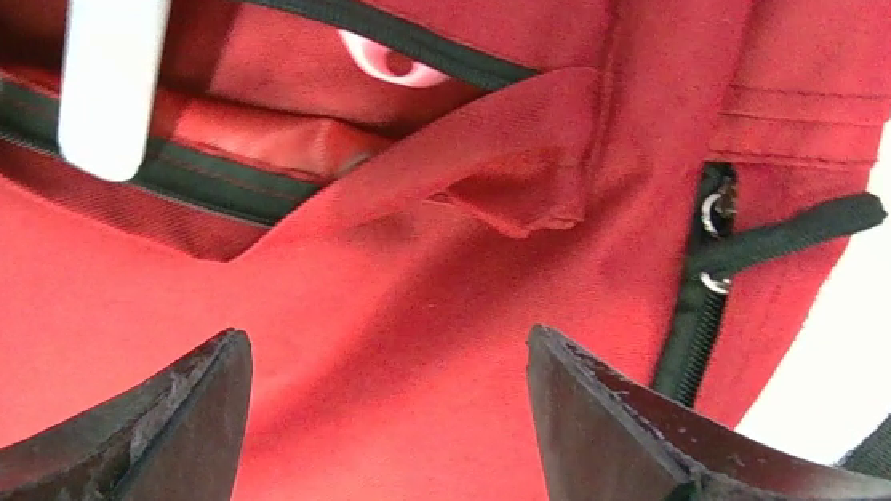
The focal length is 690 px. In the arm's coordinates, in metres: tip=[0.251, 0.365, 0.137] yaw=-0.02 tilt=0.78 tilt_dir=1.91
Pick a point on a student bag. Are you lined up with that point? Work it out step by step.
Student bag: at (378, 284)
Spot straight below the gripper: (445, 298)
Error right in the picture ≈ -0.020 m
Error up in the picture ≈ 0.003 m
Picture right, in the arm's axes = (cos(yaw), sin(yaw)) = (cos(-0.02), sin(-0.02)) = (1.000, -0.020)
Picture up, in the arm's axes = (-sin(yaw), cos(yaw)) = (0.020, 1.000)
Move = error right × picture right + error up × picture up = -0.020 × (1.000, -0.020) + 0.003 × (0.020, 1.000) = (-0.020, 0.003) m
Target = tip + move = (0.251, 0.365) + (-0.020, 0.003) = (0.231, 0.368) m
Distance to move = √((-0.020)² + 0.003²) = 0.02022 m
Lined up (within 0.02 m)? 0.02022 ≥ 0.02, so no
